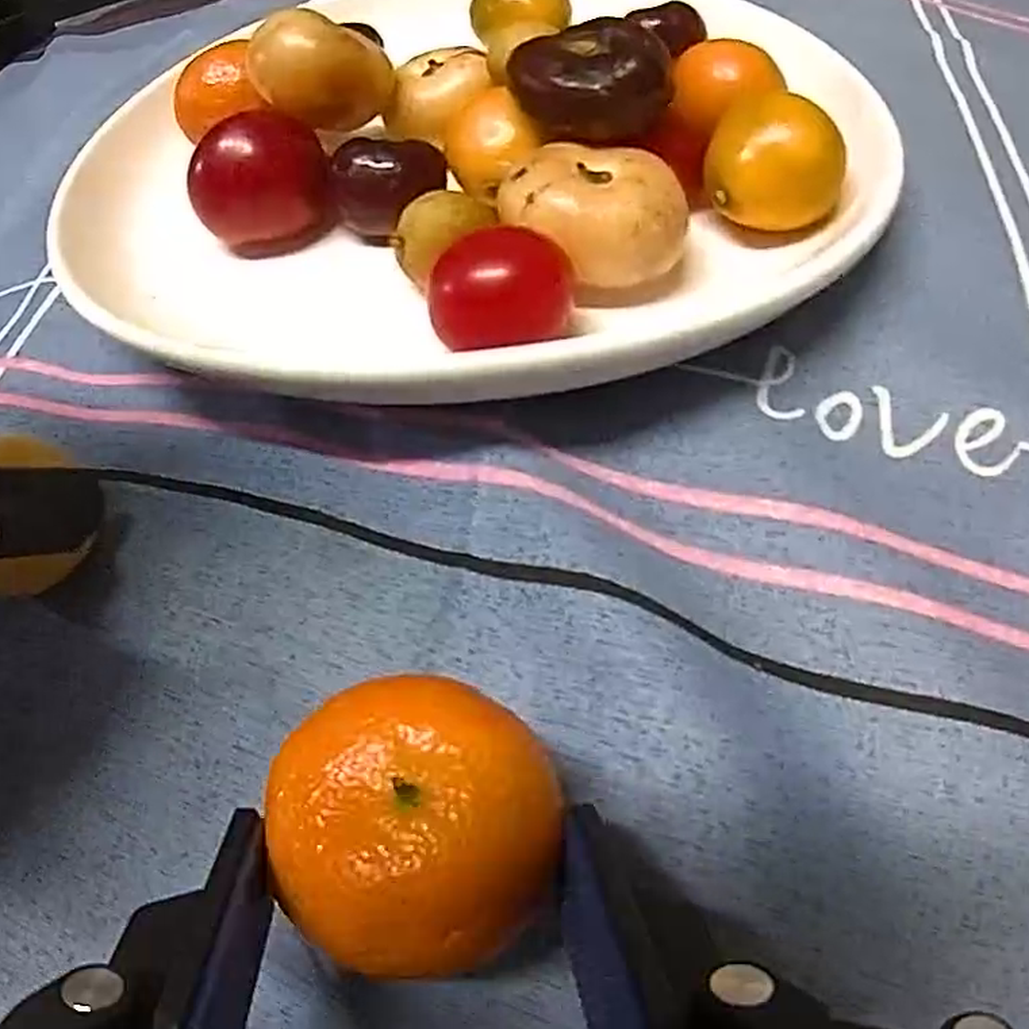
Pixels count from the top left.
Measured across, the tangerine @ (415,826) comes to 4.1 centimetres.
